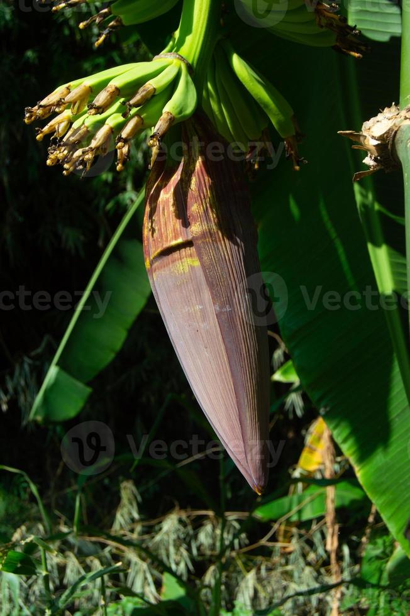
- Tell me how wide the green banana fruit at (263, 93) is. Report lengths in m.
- The green banana fruit at (263, 93) measures 0.021 m across.
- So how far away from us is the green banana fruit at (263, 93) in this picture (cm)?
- In this image, the depth of the green banana fruit at (263, 93) is roughly 86.3 cm.
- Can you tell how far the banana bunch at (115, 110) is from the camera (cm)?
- Relative to the camera, the banana bunch at (115, 110) sits at a depth of 79.9 cm.
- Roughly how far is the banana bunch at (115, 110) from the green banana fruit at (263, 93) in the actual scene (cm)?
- The green banana fruit at (263, 93) lies at a distance from the banana bunch at (115, 110) of about 14.7 cm.
